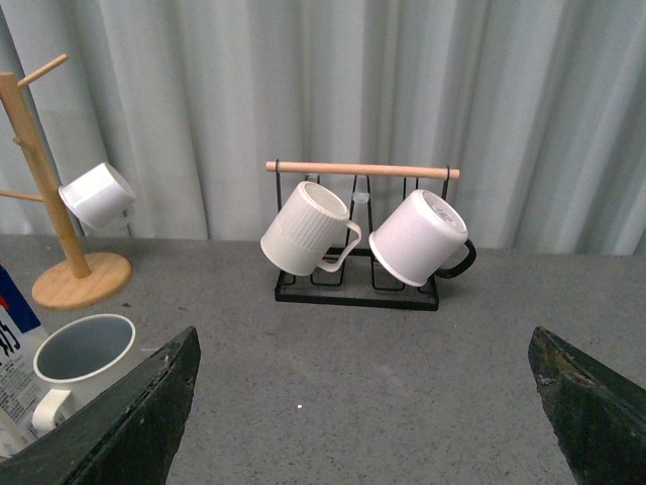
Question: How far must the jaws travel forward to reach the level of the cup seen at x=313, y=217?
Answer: 13.9 inches

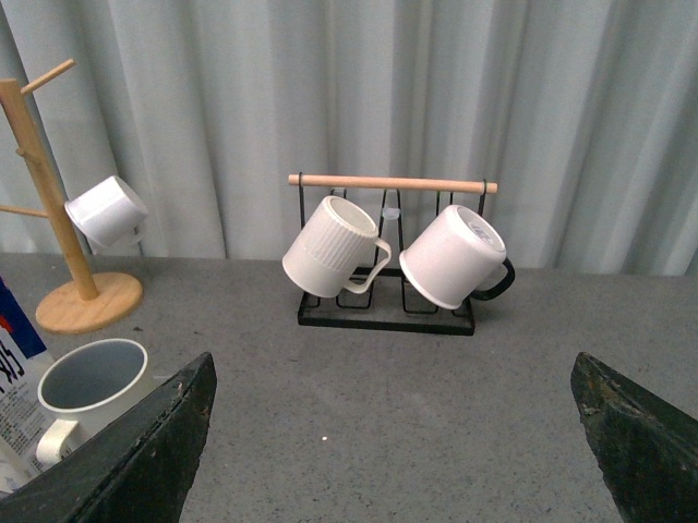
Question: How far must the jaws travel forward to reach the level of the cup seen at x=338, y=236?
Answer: 14.0 inches

